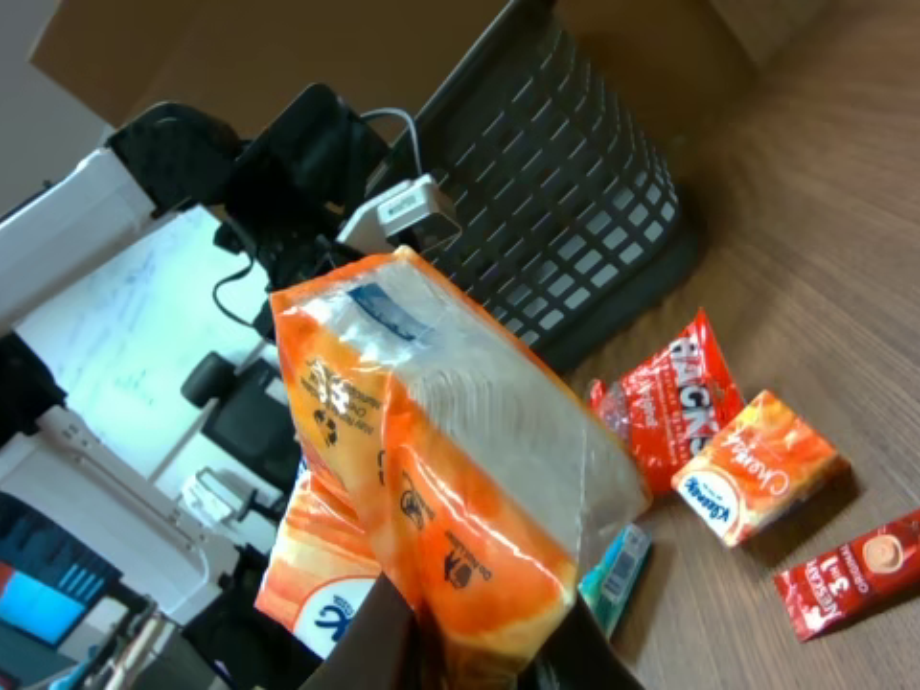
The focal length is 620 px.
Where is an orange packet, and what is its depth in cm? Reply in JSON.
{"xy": [765, 462], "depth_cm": 32.0}
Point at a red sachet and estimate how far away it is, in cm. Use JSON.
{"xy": [830, 587], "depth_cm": 27.6}
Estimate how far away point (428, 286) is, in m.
0.092
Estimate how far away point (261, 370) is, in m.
2.737
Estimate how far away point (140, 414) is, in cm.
295.4
